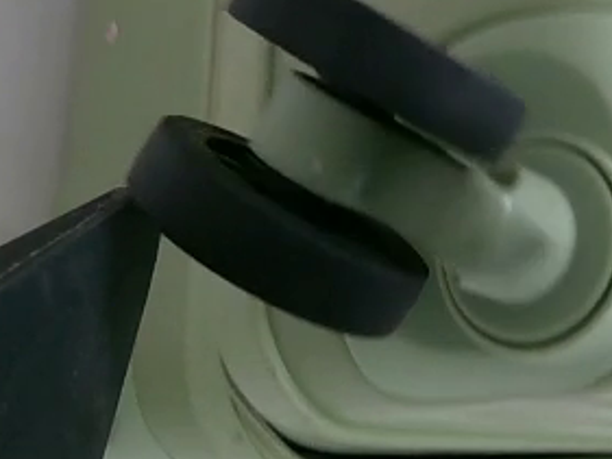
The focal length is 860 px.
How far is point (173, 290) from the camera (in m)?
0.223
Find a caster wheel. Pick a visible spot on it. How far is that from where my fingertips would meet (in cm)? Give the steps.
Where the fingertips would meet: pixel (392, 203), depth ≈ 14.9 cm
Caster wheel: pixel (295, 225), depth ≈ 12.0 cm
Ahead = object depth - fingertip depth = 12.0 - 14.9 = -2.9 cm
Right of the fingertips ≈ -1.3 cm
Down from the fingertips ≈ 0.0 cm
Total distance = √(ahead² + right² + down²) = √((-2.9)² + (-1.3)² + 0.0²) = 3.2 cm
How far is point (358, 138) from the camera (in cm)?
13.4
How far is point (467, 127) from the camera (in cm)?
13.5
